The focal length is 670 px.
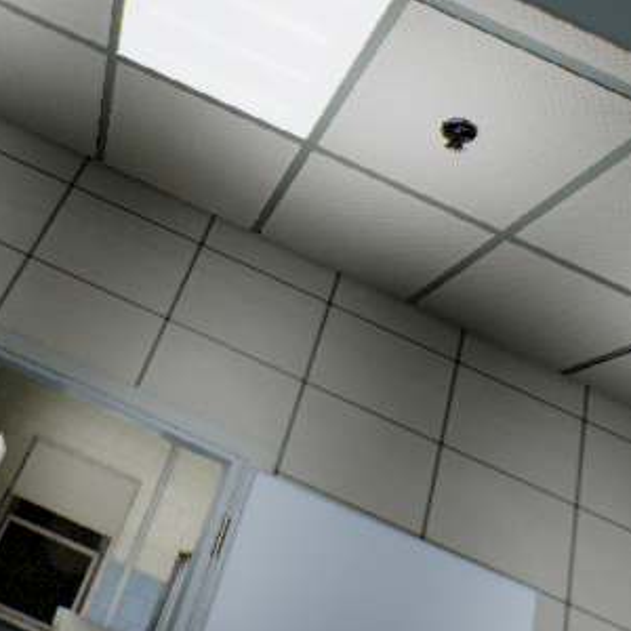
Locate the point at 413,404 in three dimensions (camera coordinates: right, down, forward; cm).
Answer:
(51, 45, 396)

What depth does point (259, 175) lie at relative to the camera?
3384 millimetres

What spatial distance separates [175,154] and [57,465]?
18.0 feet

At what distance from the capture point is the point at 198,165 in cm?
346

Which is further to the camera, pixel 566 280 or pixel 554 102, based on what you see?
pixel 566 280

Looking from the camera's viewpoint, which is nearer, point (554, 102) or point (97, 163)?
point (554, 102)

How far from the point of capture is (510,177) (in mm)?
2891

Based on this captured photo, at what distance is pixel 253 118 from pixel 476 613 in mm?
2502

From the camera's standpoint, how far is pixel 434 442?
3.93 meters

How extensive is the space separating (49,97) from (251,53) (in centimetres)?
133

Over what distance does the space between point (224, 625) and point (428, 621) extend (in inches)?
36.9

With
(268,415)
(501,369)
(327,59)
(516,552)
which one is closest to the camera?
(327,59)

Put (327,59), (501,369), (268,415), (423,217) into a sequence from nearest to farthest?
(327,59)
(423,217)
(268,415)
(501,369)

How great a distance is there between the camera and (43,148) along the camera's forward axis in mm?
3632

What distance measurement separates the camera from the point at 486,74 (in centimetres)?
242

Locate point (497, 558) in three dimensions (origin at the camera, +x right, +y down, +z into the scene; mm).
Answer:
(888, 1186, 3859)

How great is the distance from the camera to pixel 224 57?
2.68 metres

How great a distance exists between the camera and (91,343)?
3.42 m

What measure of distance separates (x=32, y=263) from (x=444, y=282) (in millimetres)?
2224

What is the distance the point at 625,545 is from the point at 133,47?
366 centimetres

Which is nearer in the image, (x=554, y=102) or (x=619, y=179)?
(x=554, y=102)

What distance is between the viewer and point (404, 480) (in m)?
3.81

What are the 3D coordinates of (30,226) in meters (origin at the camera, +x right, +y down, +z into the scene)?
(-1.56, -0.49, 3.48)
